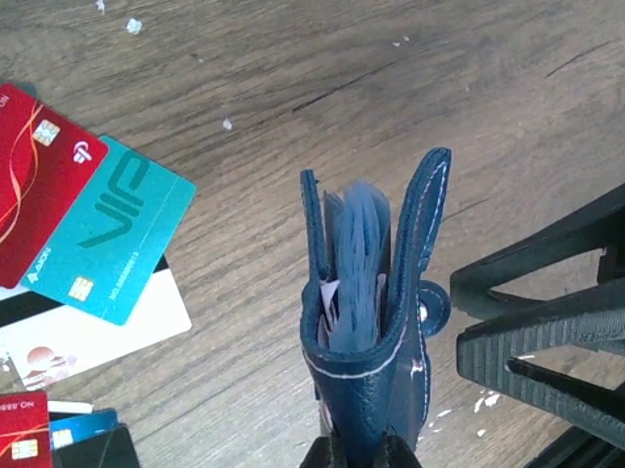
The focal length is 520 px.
The estimated depth of the red credit card near (20, 164) from the camera is 9.7 in.
The estimated depth of the teal card near (96, 263) from the camera is 10.4 in.
At its longest, the teal card near (96, 263) measures roughly 3.3 in.
